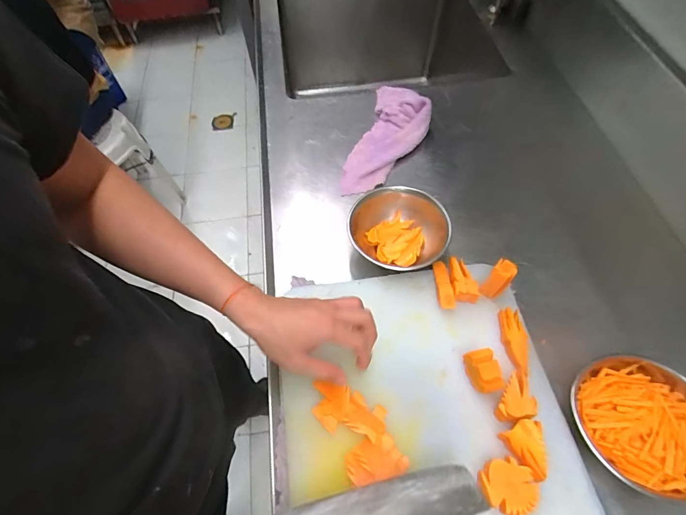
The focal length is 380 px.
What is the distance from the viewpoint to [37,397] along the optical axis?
215 mm

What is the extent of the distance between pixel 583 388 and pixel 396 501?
278 mm

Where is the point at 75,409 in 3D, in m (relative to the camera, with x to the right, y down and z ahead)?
(-0.173, 0.098, 0.244)

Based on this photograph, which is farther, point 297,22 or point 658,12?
point 297,22

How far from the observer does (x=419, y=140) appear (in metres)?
0.75

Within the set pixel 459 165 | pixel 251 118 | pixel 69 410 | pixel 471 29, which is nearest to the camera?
pixel 69 410

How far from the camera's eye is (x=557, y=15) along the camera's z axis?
88.7 cm

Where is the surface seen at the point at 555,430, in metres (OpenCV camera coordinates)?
(0.255, 0.208, 0.474)

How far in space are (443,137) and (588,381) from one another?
0.51 metres

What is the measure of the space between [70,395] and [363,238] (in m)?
0.47

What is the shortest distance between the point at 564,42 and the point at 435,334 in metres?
0.81

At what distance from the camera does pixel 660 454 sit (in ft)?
1.41

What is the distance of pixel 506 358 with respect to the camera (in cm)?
53.1

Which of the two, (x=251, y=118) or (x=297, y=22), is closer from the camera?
(x=297, y=22)

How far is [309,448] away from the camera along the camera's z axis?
49.0 cm

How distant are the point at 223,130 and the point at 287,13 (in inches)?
39.93

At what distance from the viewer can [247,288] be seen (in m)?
0.44

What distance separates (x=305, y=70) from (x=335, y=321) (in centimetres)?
117.6

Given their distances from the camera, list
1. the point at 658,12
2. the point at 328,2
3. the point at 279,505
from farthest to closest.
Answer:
1. the point at 328,2
2. the point at 658,12
3. the point at 279,505

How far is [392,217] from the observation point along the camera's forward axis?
0.64m

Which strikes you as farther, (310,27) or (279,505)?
(310,27)

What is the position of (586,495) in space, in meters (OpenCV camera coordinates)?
(0.276, 0.270, 0.450)

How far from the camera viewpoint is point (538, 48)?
945 mm
